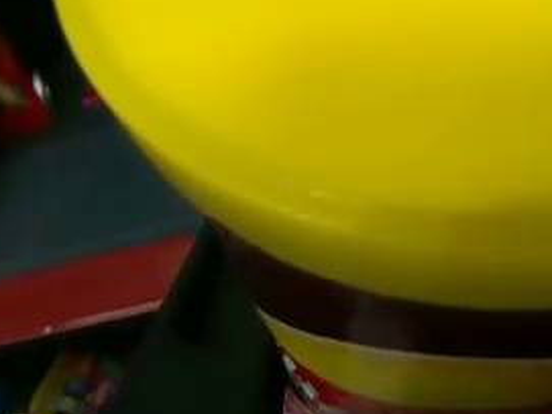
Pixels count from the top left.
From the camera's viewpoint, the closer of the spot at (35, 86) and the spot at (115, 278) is the spot at (115, 278).
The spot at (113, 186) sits 45 cm from the camera.
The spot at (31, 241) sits 44 cm from the camera.
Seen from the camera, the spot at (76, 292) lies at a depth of 41 cm.
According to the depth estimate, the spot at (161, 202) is 41 cm from the camera.
